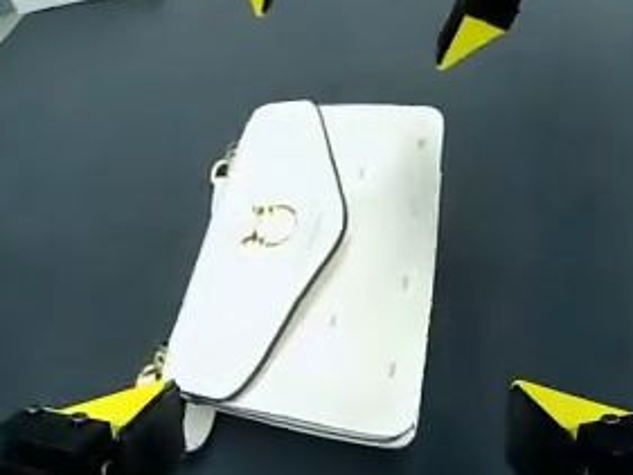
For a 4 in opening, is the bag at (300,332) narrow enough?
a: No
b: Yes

a

